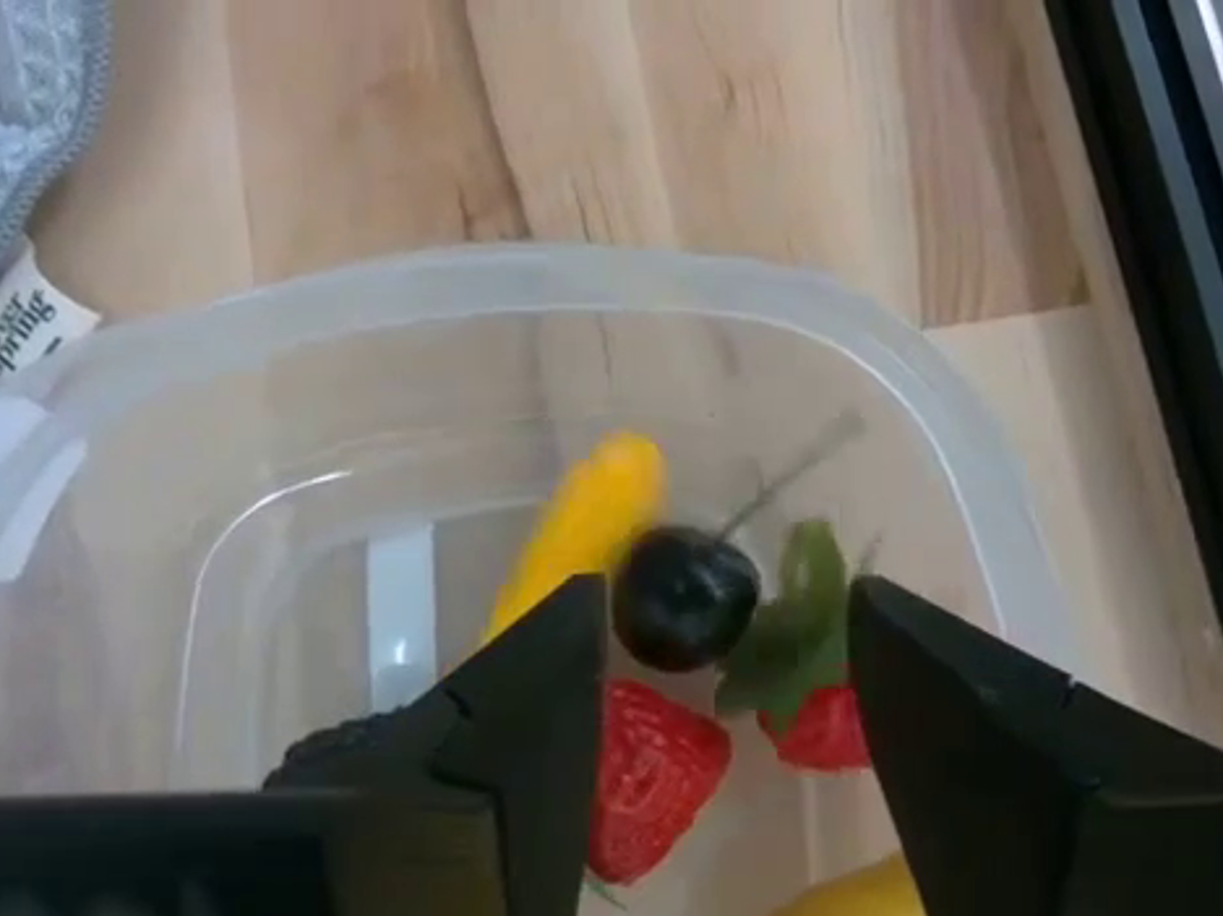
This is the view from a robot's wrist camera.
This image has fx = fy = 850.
Query: What's the as-the-crow-flies distance from the dark cherry @ (687, 583) to the red strawberry @ (663, 760)? [mm]
Result: Straight line: 28 mm.
Query: Jaw opening for the dark cherry? [mm]
Result: 23 mm, roughly.
Query: Where along the depth axis is the red strawberry @ (663, 760), counting from the camera? [mm]
Result: The depth is 133 mm.
Query: How far does the camera sit from the dark cherry? [mm]
Result: 140 mm.
